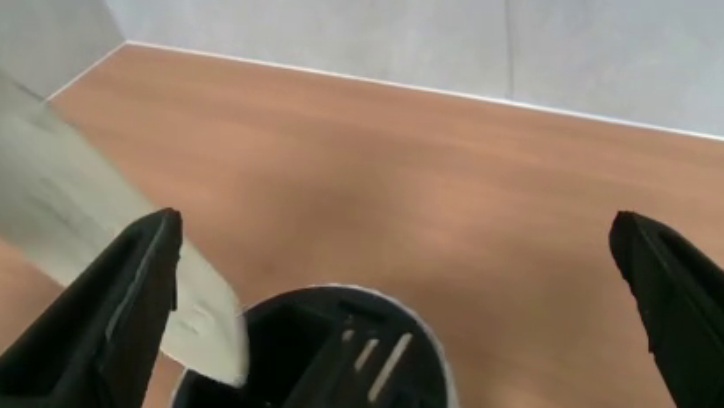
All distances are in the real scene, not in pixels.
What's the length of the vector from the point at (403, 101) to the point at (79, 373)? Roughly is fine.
Best guess: 31 inches.
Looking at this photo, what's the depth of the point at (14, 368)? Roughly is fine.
3 inches, roughly.
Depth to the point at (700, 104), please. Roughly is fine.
Its depth is about 25 inches.
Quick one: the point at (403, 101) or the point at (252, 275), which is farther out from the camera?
The point at (403, 101) is further.
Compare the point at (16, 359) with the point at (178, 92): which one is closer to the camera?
The point at (16, 359).
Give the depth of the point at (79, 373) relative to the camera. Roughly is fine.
Around 3 inches.
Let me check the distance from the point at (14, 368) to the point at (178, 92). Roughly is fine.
It comes to 39 inches.
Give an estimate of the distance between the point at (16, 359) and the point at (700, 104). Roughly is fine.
About 28 inches.
